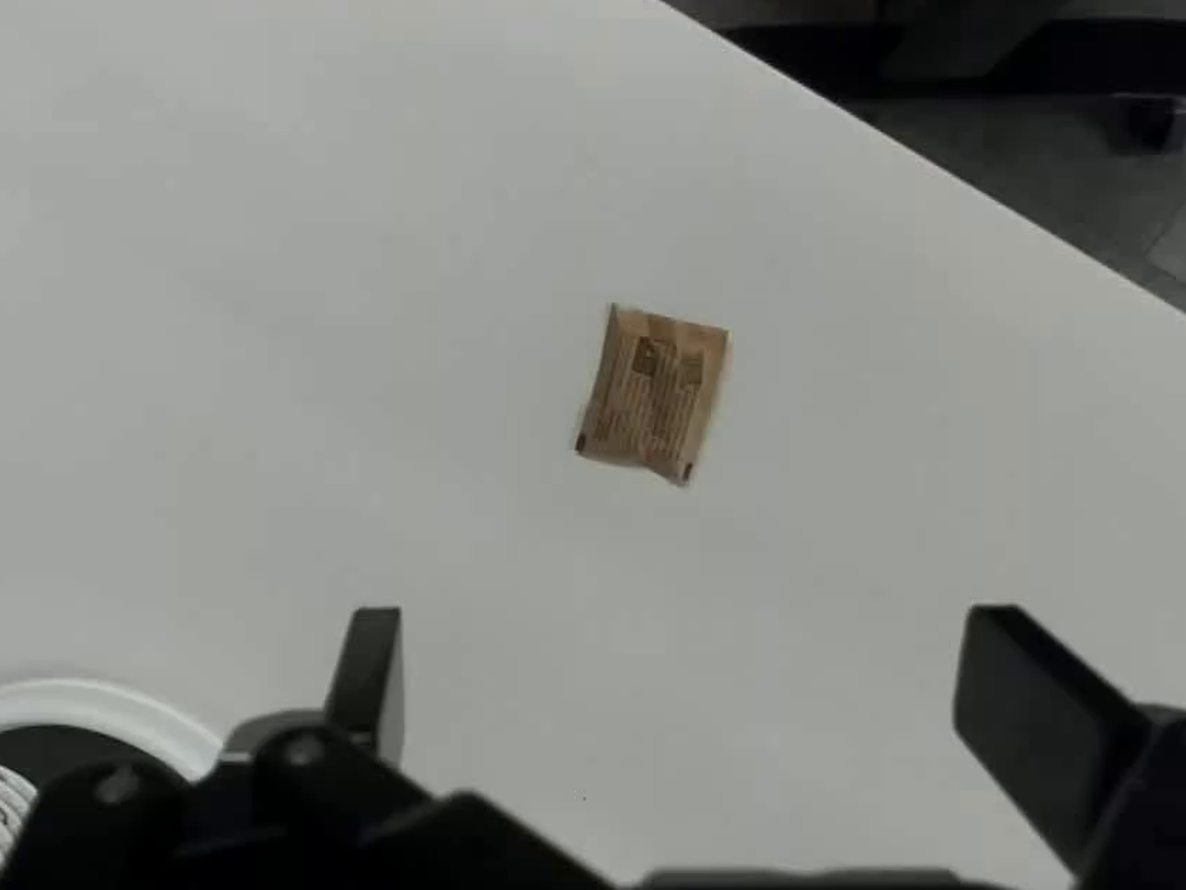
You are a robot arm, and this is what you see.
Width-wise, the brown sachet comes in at 4.9 cm.
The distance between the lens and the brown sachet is 42.2 cm.
